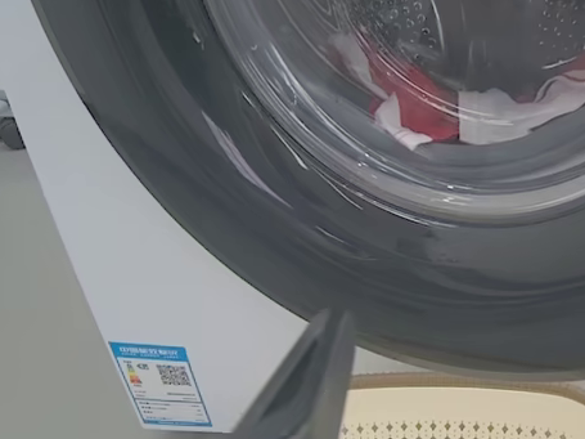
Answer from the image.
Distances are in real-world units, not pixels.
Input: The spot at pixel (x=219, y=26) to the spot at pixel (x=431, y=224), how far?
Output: 6.9in
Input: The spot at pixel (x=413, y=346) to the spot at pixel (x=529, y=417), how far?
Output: 6.5in
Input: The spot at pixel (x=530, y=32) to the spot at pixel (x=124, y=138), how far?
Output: 10.5in
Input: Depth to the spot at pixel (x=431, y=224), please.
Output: 15.6in
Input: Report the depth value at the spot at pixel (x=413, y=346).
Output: 15.0in
